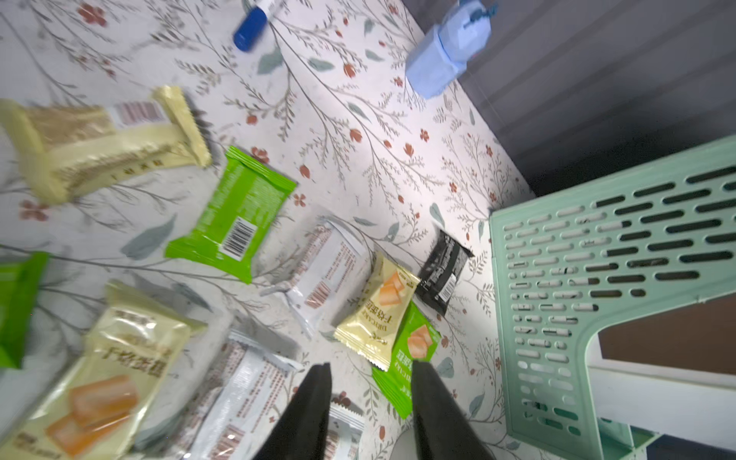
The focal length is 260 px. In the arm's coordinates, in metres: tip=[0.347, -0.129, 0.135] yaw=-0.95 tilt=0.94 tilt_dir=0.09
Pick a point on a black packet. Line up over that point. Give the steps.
Black packet: pixel (443, 265)
Going straight down, the gripper lands at: (274, 346)
Error right in the image ≈ 0.162 m
Error up in the image ≈ 0.067 m
Image right, in the arm's axes = (cos(yaw), sin(yaw)) = (cos(-0.95), sin(-0.95)) = (0.582, -0.813)
Image up, in the arm's axes = (-sin(yaw), cos(yaw)) = (0.813, 0.582)
Move = error right × image right + error up × image up = 0.162 × (0.582, -0.813) + 0.067 × (0.813, 0.582) = (0.149, -0.093) m
New position = tip + move = (0.347, -0.129) + (0.149, -0.093) = (0.496, -0.222) m
Length of the move = √(0.149² + (-0.093)²) = 0.176 m
Lined up already (within 0.02 m)? 0.176 ≥ 0.02, so no
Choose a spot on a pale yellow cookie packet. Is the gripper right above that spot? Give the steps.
Pale yellow cookie packet: pixel (366, 331)
Going straight down, the gripper lands at: (274, 346)
Error right in the image ≈ 0.067 m
Error up in the image ≈ 0.008 m
Image right, in the arm's axes = (cos(yaw), sin(yaw)) = (cos(-0.95), sin(-0.95)) = (0.582, -0.813)
Image up, in the arm's axes = (-sin(yaw), cos(yaw)) = (0.813, 0.582)
Move = error right × image right + error up × image up = 0.067 × (0.582, -0.813) + 0.008 × (0.813, 0.582) = (0.045, -0.050) m
New position = tip + move = (0.347, -0.129) + (0.045, -0.050) = (0.392, -0.179) m
Length of the move = √(0.045² + (-0.050)²) = 0.067 m
Lined up (within 0.02 m)? 0.067 ≥ 0.02, so no
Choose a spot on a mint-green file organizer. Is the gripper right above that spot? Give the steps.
Mint-green file organizer: pixel (617, 250)
Going straight down, the gripper lands at: (274, 346)
Error right in the image ≈ 0.281 m
Error up in the image ≈ 0.076 m
Image right, in the arm's axes = (cos(yaw), sin(yaw)) = (cos(-0.95), sin(-0.95)) = (0.582, -0.813)
Image up, in the arm's axes = (-sin(yaw), cos(yaw)) = (0.813, 0.582)
Move = error right × image right + error up × image up = 0.281 × (0.582, -0.813) + 0.076 × (0.813, 0.582) = (0.225, -0.184) m
New position = tip + move = (0.347, -0.129) + (0.225, -0.184) = (0.572, -0.313) m
Length of the move = √(0.225² + (-0.184)²) = 0.291 m
Lined up (within 0.02 m)? 0.291 ≥ 0.02, so no
